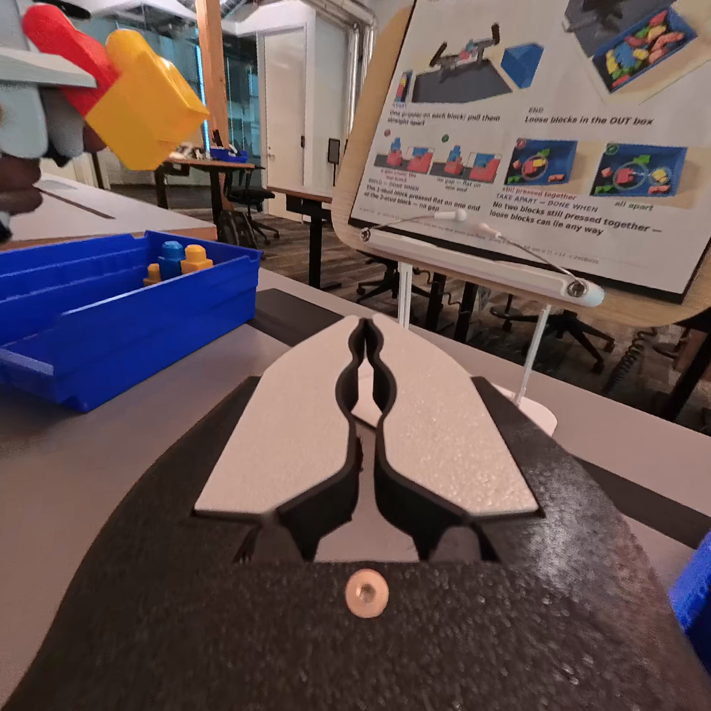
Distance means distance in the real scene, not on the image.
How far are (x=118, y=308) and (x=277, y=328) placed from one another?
22.6 cm

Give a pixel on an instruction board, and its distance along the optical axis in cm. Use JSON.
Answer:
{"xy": [563, 101], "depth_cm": 25.2}

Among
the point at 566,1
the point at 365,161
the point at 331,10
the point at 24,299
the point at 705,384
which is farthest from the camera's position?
the point at 331,10

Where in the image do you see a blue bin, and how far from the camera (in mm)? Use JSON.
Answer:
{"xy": [102, 331], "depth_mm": 323}

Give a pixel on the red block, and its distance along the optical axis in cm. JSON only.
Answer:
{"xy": [65, 49], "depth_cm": 22.7}

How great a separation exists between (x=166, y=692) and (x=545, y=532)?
0.188 feet

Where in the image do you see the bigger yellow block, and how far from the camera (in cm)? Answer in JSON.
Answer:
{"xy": [143, 101], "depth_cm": 24.1}

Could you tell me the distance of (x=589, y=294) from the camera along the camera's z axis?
0.24 m

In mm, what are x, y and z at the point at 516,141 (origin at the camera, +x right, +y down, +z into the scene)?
(129, -171, 272)

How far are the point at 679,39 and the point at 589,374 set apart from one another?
208.9 centimetres

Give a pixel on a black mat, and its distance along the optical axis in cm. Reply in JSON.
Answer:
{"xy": [291, 312], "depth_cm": 58.7}

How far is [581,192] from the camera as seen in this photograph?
246 millimetres

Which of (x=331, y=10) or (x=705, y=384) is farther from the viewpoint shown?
(x=331, y=10)

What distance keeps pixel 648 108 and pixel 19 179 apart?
454mm

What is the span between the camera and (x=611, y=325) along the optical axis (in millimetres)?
2662

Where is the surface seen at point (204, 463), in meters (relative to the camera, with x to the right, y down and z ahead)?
(-0.030, 0.021, 0.074)

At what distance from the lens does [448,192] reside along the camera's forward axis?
0.31 metres

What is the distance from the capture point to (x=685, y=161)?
0.21m

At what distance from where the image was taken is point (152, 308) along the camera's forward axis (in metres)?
0.37

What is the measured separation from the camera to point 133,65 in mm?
231

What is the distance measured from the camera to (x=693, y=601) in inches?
5.55

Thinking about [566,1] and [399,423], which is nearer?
[399,423]
